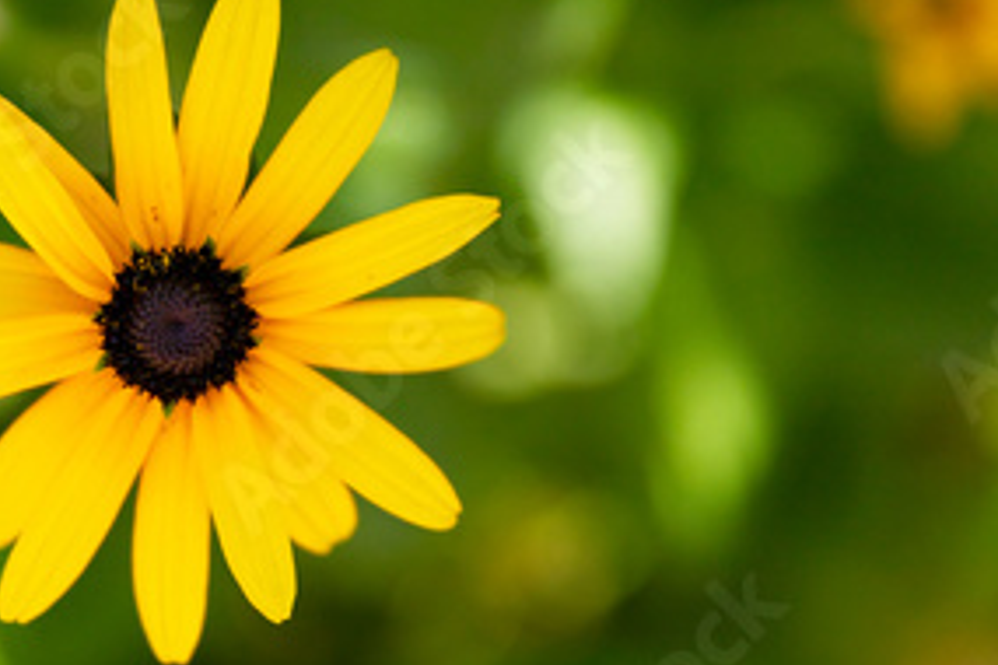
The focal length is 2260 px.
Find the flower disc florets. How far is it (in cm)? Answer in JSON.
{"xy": [176, 323], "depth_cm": 23.7}
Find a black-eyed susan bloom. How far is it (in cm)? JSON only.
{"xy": [180, 323], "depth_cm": 23.7}
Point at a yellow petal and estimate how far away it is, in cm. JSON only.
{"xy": [229, 96], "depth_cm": 21.4}
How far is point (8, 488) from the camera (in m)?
0.221
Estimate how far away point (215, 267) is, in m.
0.235
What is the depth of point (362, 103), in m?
0.212
